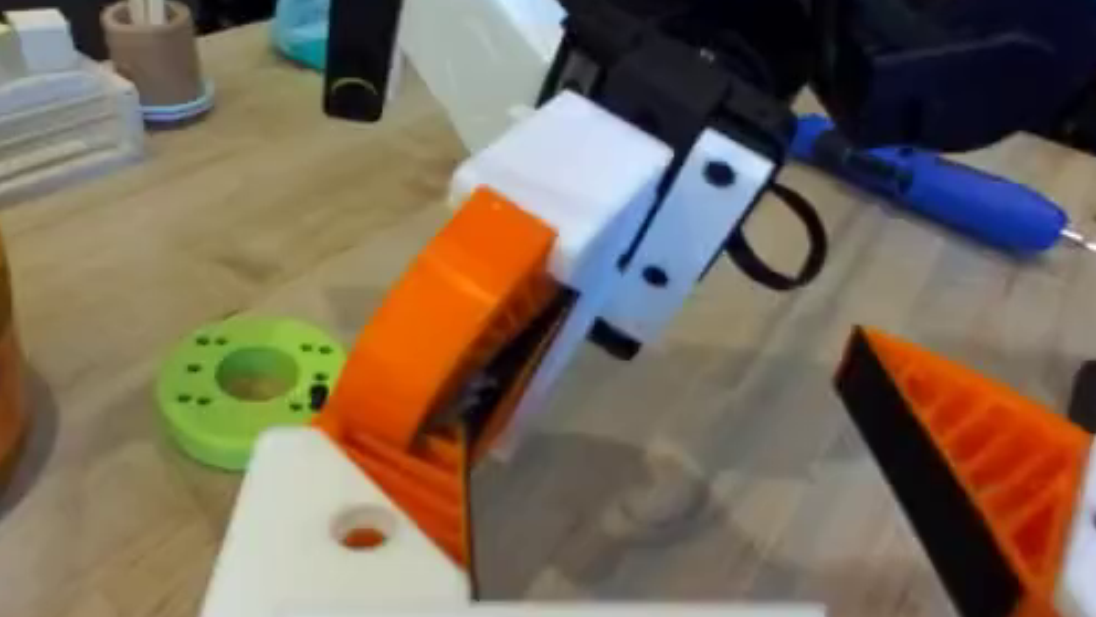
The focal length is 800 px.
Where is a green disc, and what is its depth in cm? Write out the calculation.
Position in the image: (246, 379)
Endpoints: (173, 434), (315, 327)
Apparent size = √((315 − 173)² + (434 − 327)²) = 178 px
Real size ≈ 8.6 cm
Depth = focal length × real size ÷ apparent size = 800 × 8.6 ÷ 178 = 38.7 cm
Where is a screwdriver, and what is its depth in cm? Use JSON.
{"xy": [993, 208], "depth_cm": 57.2}
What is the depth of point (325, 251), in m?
0.483
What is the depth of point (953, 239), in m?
0.597
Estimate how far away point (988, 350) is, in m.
0.491
